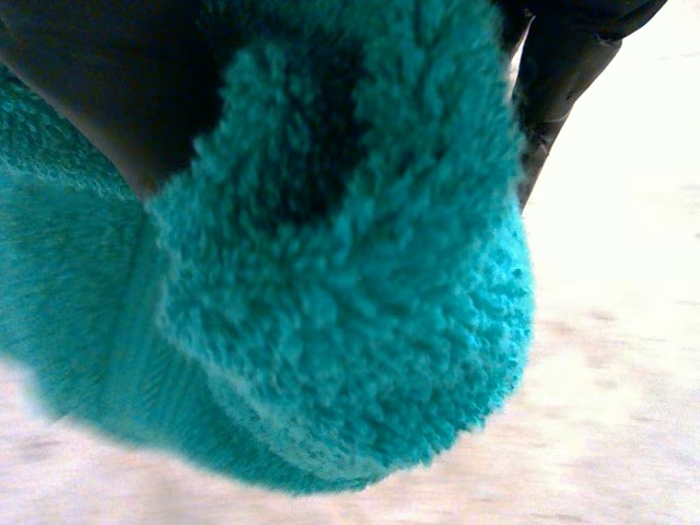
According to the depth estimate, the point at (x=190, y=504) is 0.424 m from the camera.
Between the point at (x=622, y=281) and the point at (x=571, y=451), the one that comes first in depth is the point at (x=571, y=451).
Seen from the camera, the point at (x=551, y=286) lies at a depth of 0.507 m.
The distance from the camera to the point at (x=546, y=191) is 0.554 m.
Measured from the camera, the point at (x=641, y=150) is 0.579 m away.
